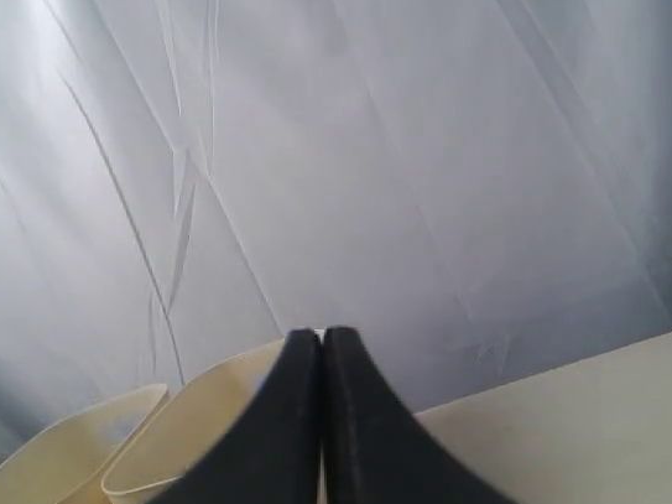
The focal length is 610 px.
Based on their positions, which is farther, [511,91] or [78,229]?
[78,229]

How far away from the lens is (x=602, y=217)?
0.761 m

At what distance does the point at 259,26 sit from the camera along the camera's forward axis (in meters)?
0.730

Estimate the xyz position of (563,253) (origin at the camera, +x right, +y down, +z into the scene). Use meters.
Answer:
(0.287, 0.001, 0.780)

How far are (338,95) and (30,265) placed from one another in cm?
52.6

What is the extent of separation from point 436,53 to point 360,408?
687 millimetres

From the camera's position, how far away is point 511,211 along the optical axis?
2.534 feet

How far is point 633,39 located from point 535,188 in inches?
7.82

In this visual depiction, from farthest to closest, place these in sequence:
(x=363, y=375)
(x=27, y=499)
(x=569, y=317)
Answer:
(x=569, y=317) > (x=27, y=499) > (x=363, y=375)

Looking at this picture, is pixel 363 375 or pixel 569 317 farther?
pixel 569 317

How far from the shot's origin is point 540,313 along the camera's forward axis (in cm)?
80.7

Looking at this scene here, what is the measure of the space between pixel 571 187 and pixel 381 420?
733mm

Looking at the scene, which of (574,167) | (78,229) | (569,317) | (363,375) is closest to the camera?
(363,375)

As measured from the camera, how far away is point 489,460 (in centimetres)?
59.0

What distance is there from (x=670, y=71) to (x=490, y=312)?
35.7cm

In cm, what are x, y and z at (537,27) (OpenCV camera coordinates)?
(23.1, -25.7, 69.2)

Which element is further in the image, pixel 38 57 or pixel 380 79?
pixel 38 57

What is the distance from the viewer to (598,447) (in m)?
0.545

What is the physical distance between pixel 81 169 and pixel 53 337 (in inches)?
10.94

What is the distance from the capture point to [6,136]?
83.7 centimetres

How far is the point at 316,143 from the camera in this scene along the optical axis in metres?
0.772

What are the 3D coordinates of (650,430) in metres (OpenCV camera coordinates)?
(0.265, 0.150, 0.538)

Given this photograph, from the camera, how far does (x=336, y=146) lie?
770 mm
